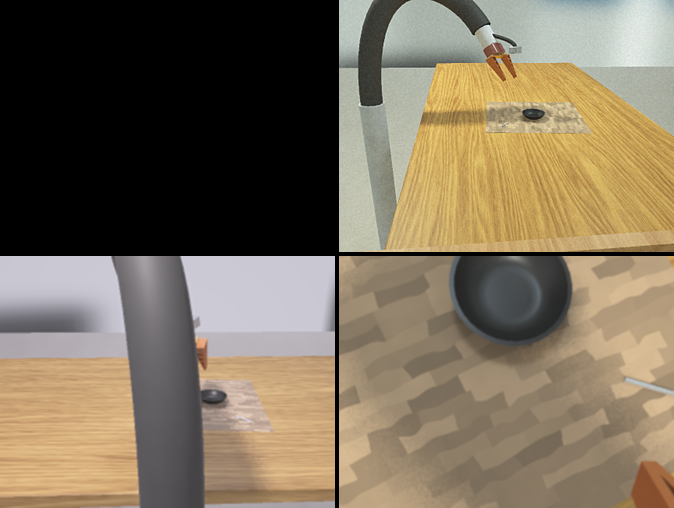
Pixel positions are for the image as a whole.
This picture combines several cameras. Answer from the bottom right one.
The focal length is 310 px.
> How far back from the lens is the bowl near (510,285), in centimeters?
Around 22.0 cm
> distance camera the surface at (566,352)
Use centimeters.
Around 22.4 cm
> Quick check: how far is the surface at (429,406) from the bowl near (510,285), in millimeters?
Around 101 mm
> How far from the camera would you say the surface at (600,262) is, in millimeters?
Around 236 mm
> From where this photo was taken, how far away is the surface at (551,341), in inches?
Around 8.8 in
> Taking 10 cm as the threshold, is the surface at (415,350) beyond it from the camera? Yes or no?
Yes
